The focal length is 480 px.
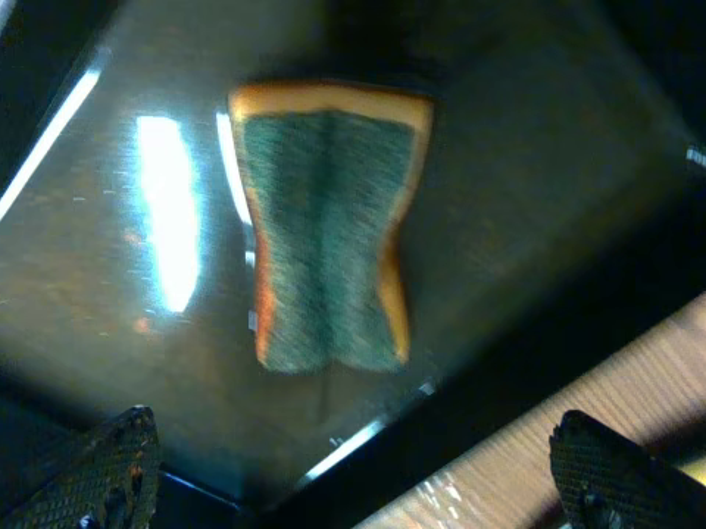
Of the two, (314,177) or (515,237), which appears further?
(515,237)

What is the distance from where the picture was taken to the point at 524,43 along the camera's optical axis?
14.1cm

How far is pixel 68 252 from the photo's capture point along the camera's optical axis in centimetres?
17.1

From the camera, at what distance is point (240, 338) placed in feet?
0.638

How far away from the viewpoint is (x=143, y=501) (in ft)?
0.309

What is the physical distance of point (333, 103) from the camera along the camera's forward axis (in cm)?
12.8

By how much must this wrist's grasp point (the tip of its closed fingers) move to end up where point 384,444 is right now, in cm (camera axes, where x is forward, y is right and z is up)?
(12.2, 1.5, -4.8)

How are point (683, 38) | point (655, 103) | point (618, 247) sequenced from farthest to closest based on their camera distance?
point (618, 247), point (655, 103), point (683, 38)

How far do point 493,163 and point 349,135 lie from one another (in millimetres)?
57

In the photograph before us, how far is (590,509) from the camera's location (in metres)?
0.083

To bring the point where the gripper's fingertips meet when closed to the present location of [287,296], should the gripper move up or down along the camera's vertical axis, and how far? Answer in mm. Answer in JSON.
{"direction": "up", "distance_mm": 24}

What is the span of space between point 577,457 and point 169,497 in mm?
208

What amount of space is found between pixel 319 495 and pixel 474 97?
0.192m

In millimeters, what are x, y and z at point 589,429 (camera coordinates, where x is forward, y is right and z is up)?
(83, 42, -29)

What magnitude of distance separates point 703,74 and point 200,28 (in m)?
0.141

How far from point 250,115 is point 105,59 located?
0.052 metres

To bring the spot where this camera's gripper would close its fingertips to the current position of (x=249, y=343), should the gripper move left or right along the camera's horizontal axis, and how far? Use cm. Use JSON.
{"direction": "left", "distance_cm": 4.2}

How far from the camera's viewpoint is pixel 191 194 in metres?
0.162

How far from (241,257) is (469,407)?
107 millimetres

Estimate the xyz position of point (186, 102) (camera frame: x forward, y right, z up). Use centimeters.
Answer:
(14.6, -5.1, 5.0)

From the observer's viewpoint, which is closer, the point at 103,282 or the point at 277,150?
the point at 277,150

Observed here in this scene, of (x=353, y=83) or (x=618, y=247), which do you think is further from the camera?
(x=618, y=247)

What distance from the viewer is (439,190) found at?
6.47 inches

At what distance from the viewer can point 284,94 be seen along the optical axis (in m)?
0.128

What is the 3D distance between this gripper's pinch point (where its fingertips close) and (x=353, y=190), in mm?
70

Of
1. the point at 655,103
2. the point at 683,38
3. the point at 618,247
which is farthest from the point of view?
the point at 618,247

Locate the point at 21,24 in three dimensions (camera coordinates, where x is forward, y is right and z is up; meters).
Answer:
(0.108, -0.075, 0.055)
